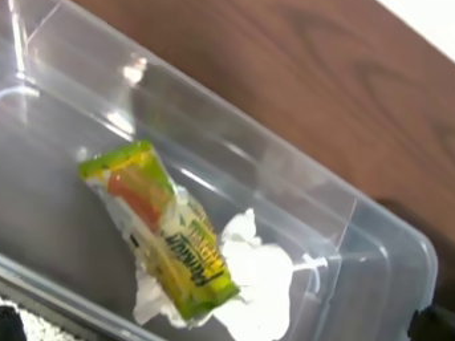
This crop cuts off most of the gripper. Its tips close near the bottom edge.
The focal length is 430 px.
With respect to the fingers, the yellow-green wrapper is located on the left.
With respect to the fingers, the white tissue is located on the right.
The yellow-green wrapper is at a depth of 28.2 cm.
